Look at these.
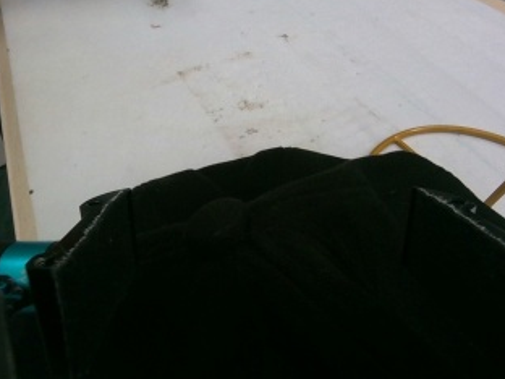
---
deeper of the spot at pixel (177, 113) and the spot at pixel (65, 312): spot at pixel (177, 113)
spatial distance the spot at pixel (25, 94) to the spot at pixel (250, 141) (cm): 20.5
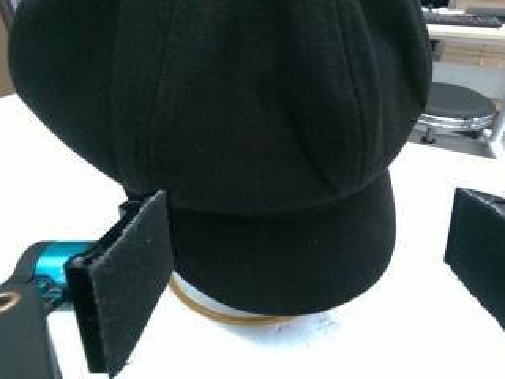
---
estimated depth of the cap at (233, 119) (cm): 13.2
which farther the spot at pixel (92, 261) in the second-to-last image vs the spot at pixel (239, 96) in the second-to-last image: spot at pixel (239, 96) in the second-to-last image
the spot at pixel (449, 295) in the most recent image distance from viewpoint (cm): 25.0
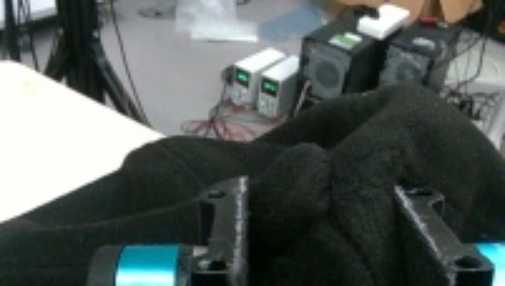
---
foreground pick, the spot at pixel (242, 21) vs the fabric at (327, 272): fabric at (327, 272)
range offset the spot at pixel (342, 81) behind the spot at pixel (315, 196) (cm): 150.4
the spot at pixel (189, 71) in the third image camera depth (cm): 213.3
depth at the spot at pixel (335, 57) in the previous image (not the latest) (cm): 12.2
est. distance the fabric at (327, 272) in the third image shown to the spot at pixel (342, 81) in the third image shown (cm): 155.5
